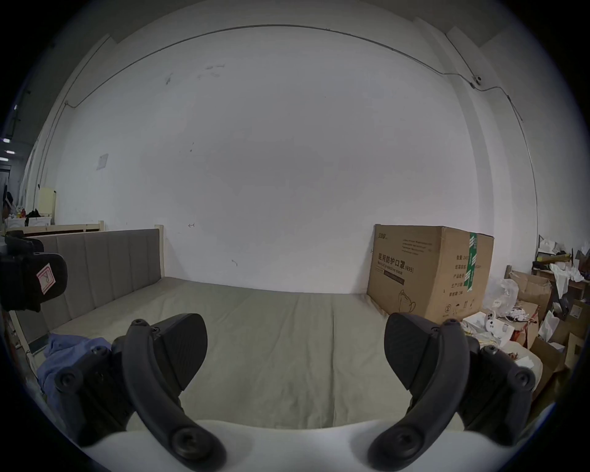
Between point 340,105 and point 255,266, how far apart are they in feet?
4.314

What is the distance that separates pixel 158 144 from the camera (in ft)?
3.258

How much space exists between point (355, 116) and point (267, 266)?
126.0cm

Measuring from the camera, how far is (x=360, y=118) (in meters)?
1.052

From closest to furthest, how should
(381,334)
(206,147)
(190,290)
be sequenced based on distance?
1. (381,334)
2. (190,290)
3. (206,147)

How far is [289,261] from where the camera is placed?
1102mm

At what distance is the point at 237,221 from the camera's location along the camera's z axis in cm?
106.9

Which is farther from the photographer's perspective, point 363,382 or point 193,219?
point 193,219

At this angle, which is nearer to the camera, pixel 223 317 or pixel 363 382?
pixel 363 382

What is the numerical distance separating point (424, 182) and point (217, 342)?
164.4 centimetres

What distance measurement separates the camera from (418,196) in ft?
3.631

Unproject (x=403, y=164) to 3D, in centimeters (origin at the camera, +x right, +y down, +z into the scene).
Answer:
(82.6, -54.7, 108.7)

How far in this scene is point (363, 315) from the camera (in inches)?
31.44

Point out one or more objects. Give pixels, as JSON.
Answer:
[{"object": "shirt", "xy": [66, 347]}]

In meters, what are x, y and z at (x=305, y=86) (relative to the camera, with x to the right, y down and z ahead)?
(0.082, -1.154, 1.017)

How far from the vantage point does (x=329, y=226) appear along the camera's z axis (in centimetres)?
109.9

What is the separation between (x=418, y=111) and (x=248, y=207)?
1.722m

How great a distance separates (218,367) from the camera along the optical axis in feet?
1.269
